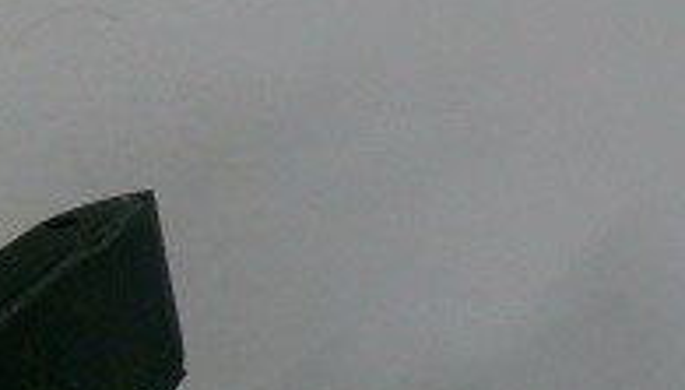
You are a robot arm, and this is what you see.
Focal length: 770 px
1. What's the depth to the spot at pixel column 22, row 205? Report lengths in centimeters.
About 14.5 cm.
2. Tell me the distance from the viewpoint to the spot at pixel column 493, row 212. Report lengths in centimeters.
About 15.1 cm.
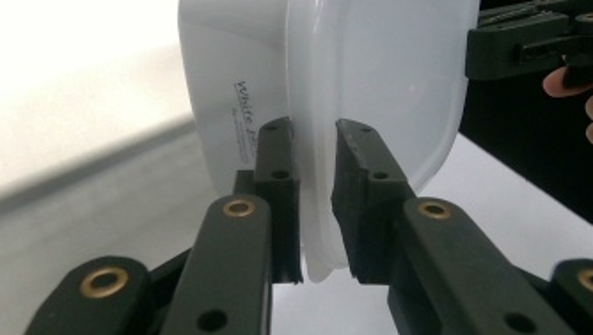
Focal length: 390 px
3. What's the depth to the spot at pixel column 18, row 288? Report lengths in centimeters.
About 28.5 cm.
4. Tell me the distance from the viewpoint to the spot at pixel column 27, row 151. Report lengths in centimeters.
About 37.0 cm.
